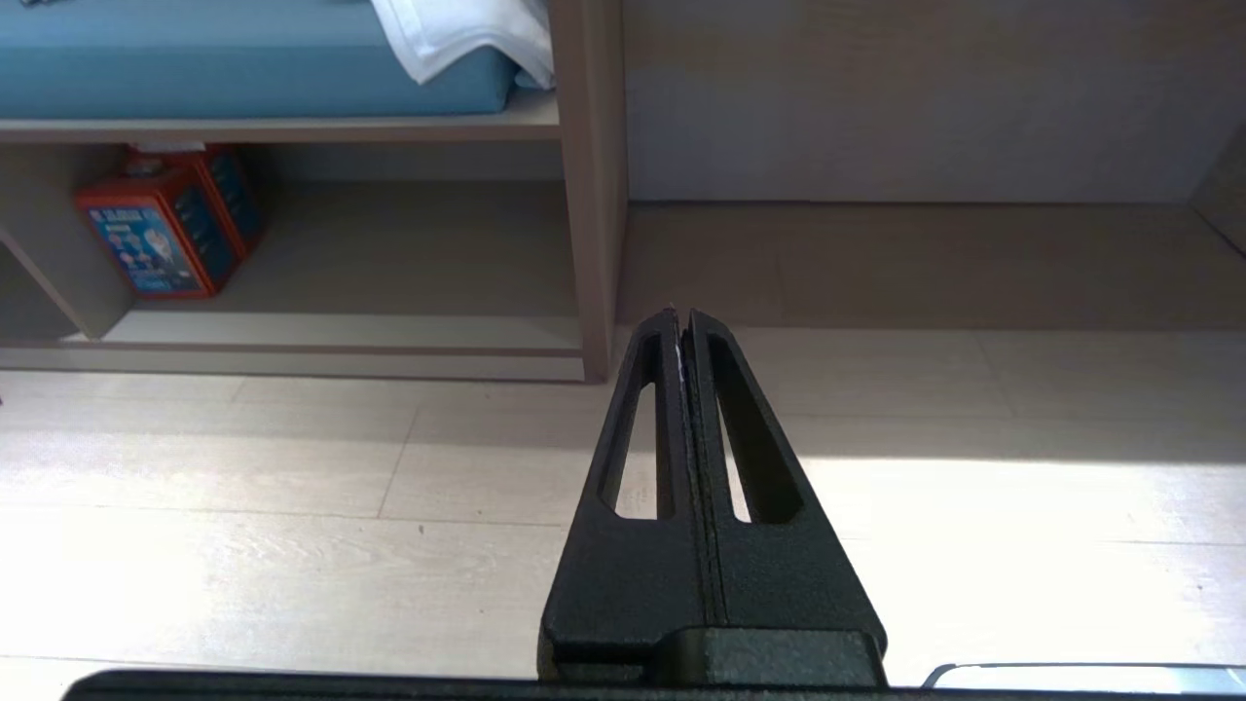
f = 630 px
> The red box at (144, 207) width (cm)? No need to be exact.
17
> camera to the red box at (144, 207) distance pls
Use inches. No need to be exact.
37
